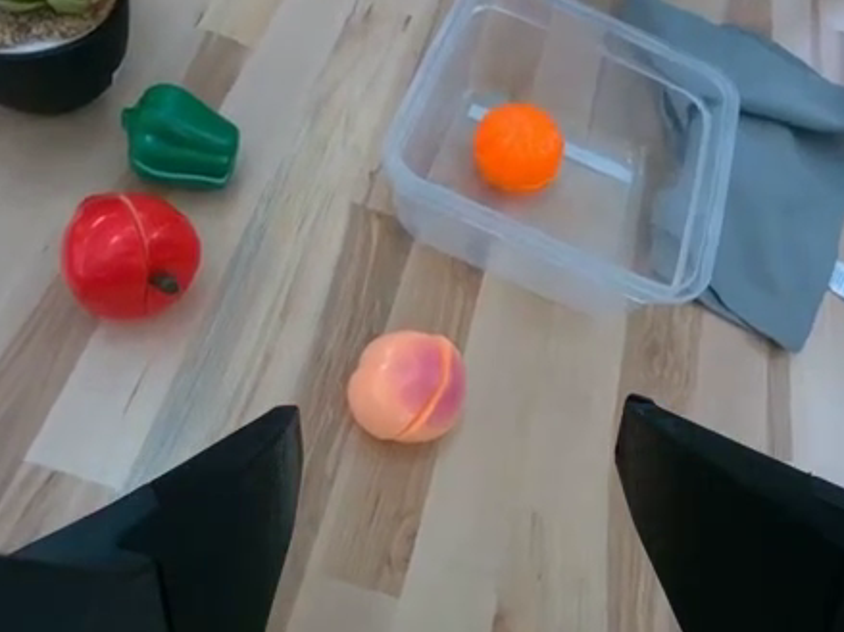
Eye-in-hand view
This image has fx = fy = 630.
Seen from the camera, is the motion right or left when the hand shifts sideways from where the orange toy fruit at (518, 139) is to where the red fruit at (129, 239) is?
left

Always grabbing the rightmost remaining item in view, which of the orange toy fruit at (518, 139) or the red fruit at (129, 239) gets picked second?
the red fruit

